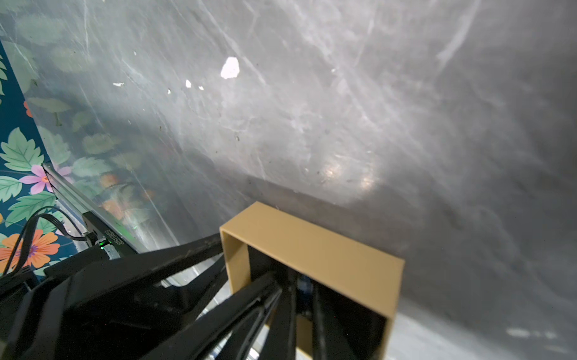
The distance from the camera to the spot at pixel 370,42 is 6.6 centimetres.
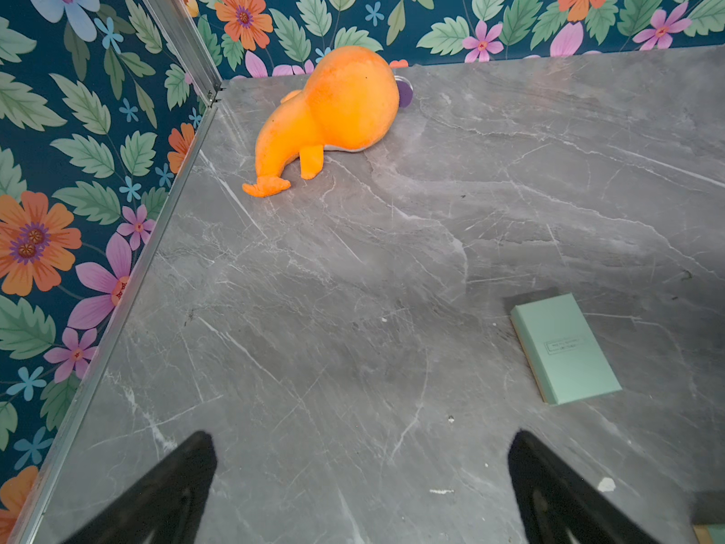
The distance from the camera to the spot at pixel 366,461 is 26.1 centimetres.
